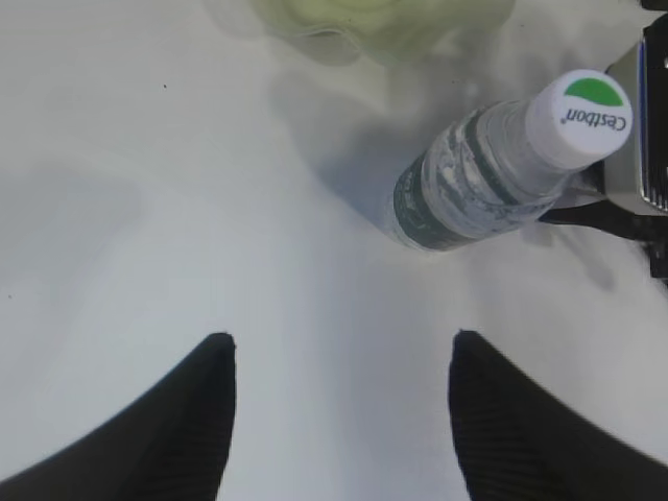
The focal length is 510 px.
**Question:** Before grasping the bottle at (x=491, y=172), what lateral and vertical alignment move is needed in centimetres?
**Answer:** 6.2 centimeters right; 2.0 centimeters up.

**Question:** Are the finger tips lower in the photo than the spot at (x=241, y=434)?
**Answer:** No.

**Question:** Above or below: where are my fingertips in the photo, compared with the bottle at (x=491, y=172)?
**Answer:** Below.

